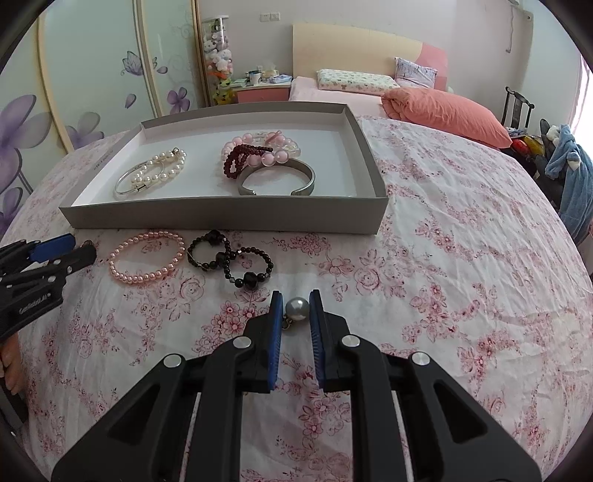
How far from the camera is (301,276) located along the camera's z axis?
141 millimetres

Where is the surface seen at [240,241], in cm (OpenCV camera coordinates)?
(-4.0, 0.1, 15.9)

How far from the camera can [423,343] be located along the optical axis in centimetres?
10.9

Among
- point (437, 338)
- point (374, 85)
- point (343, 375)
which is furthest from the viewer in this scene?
point (374, 85)

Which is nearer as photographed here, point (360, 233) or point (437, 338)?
point (437, 338)

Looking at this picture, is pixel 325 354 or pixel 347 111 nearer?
pixel 325 354

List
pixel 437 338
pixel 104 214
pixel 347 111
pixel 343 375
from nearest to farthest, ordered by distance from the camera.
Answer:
1. pixel 343 375
2. pixel 437 338
3. pixel 104 214
4. pixel 347 111

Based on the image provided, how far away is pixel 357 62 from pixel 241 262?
2.189 meters

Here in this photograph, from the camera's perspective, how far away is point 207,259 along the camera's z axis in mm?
149

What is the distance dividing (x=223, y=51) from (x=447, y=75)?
216.6cm

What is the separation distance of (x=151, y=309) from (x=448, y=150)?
0.397m

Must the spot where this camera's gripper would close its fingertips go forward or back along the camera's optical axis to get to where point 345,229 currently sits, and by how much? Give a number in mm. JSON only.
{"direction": "forward", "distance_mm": 28}

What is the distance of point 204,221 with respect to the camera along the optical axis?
15.6 cm

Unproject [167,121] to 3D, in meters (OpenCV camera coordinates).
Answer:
(-0.200, -0.186, 0.279)

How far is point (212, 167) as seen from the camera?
8.67 inches

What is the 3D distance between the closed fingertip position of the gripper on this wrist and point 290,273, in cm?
2.1

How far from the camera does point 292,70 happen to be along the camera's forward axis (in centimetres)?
169.3

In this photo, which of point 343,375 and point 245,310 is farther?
point 245,310

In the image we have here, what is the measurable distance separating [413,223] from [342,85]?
1.672 m

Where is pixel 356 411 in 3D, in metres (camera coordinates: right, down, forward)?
(0.016, 0.046, 0.048)

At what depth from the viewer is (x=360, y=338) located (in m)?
0.076

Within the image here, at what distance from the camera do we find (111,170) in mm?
231

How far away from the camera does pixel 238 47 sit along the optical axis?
59.04 inches

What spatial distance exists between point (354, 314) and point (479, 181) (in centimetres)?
25.7

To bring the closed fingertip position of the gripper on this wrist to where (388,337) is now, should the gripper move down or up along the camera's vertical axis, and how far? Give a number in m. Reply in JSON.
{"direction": "down", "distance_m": 0.018}

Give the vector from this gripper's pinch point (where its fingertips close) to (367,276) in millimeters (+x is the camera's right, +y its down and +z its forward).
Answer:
(44, -14, 11)
